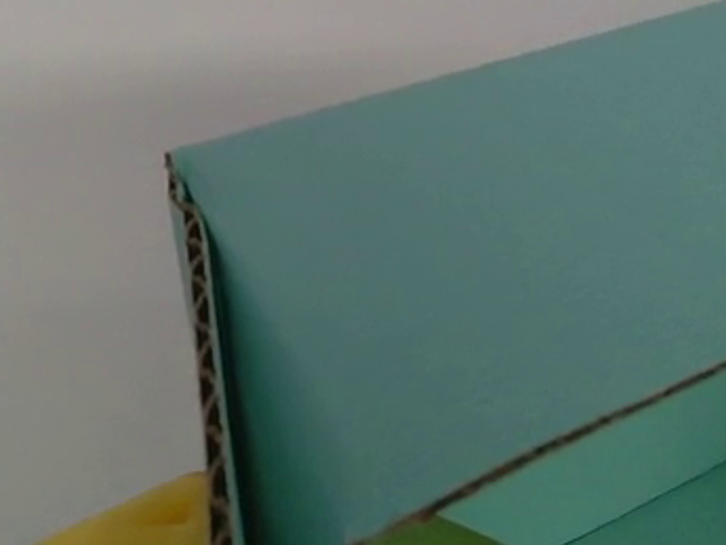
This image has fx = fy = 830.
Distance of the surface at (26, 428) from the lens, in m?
0.250 meters

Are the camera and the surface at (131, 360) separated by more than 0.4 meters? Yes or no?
No

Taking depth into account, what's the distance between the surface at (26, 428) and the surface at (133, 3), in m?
0.211 meters

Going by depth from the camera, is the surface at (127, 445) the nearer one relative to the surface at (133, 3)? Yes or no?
Yes

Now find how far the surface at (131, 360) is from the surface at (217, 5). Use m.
0.195 meters

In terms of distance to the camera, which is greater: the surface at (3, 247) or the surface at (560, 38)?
The surface at (560, 38)

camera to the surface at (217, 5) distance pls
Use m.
0.386 meters

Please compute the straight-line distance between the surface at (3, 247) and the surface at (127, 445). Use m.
0.085 meters

